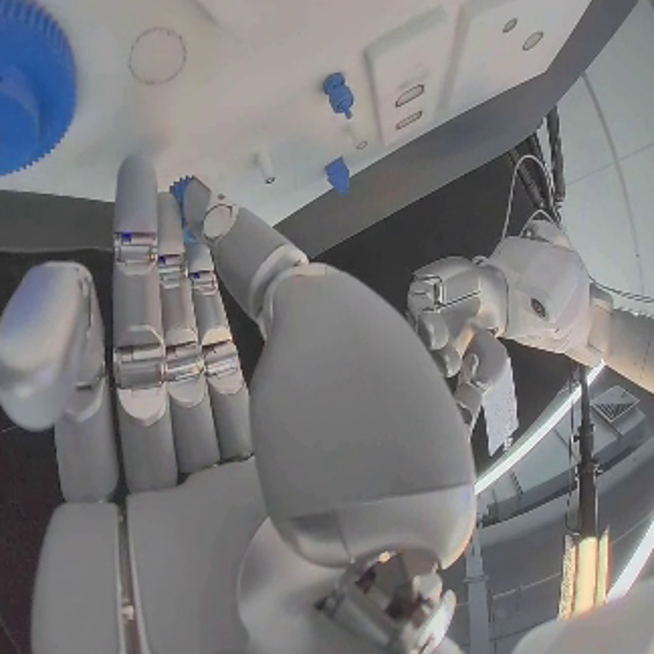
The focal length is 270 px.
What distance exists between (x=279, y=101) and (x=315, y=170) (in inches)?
4.51

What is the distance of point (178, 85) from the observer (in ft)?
0.276

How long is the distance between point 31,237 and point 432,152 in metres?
0.438

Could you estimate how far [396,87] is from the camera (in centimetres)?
15.5

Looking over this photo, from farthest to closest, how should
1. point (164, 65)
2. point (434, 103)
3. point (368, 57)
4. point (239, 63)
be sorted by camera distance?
1. point (434, 103)
2. point (368, 57)
3. point (239, 63)
4. point (164, 65)

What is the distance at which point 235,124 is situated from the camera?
128 millimetres

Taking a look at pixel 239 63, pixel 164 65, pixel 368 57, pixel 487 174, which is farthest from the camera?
pixel 487 174

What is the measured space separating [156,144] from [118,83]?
43mm

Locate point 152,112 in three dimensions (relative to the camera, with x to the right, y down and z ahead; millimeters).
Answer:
(-74, -77, 87)

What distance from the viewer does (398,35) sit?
0.363 feet

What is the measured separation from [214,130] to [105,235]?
0.107 metres

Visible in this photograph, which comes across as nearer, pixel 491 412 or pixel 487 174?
pixel 487 174

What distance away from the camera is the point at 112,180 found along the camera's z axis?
0.356ft

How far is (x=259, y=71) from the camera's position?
10.1 cm

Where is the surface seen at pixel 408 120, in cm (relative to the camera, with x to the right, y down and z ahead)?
(7.7, -14.0, 20.8)

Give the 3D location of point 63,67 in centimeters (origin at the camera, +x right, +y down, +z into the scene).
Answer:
(-7.8, -6.5, 4.1)

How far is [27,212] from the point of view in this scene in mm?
80

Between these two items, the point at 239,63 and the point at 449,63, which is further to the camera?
the point at 449,63

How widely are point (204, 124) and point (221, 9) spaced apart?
5.9cm

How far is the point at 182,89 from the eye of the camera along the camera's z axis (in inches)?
3.44

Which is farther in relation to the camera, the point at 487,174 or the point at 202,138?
the point at 487,174

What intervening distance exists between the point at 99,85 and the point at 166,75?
0.089 ft

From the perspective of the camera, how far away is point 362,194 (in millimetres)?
397
